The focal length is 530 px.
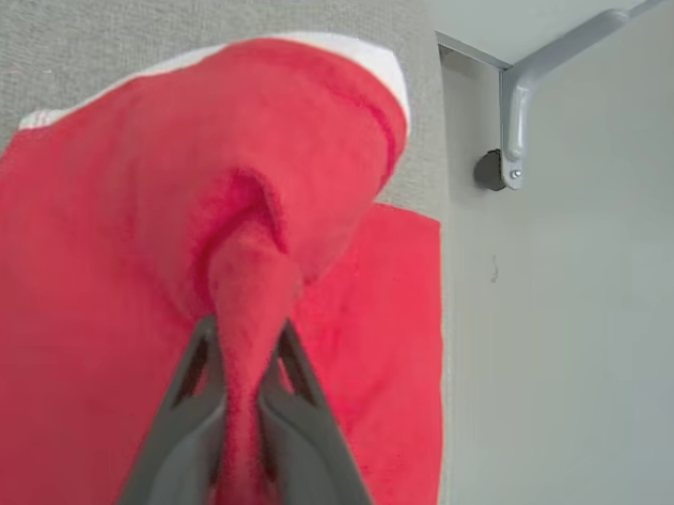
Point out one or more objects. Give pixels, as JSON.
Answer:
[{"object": "folded red white-trimmed garment", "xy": [51, 329]}]

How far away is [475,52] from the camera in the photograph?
91.0 centimetres

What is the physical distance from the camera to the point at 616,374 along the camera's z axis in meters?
1.17

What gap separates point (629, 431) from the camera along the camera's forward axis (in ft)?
3.81

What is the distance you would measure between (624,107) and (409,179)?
1166 mm

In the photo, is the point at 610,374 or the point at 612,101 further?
the point at 612,101

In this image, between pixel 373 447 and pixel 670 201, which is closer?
pixel 373 447

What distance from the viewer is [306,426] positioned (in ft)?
0.25

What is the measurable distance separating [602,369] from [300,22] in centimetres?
104.8

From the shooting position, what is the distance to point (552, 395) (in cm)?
103.9

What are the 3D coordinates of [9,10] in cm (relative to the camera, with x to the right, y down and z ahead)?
(-14.4, -10.9, 21.4)

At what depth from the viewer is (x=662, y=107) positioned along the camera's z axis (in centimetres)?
142.3

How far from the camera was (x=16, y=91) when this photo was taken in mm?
208

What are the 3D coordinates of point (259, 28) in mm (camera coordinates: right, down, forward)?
(-44, -125, 299)

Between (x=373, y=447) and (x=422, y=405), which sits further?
(x=422, y=405)

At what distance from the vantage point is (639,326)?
4.067 ft

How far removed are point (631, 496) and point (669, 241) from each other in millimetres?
579

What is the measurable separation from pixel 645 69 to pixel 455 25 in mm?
748
